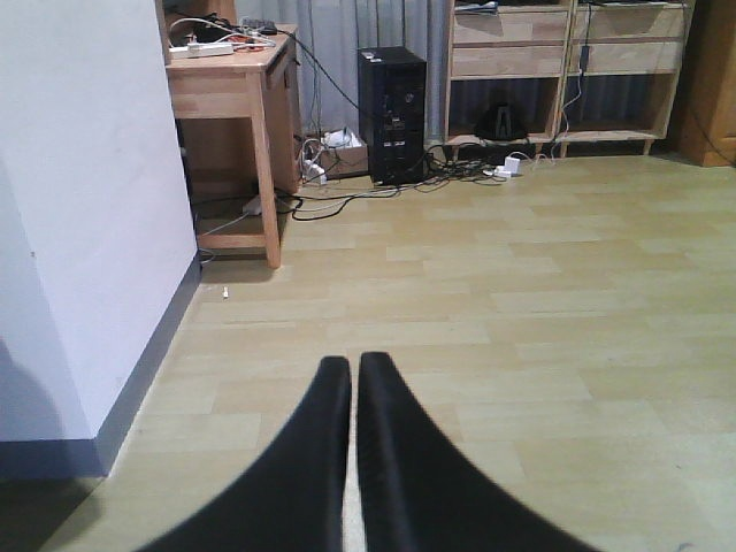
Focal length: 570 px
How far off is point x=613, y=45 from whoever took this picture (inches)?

111.8 inches.

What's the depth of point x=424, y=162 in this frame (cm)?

288.6 centimeters.

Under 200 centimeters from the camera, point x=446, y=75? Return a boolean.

False

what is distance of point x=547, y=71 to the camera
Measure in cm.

289.6 centimeters.

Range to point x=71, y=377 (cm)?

113.3 centimeters.

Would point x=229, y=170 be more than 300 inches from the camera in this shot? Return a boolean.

False

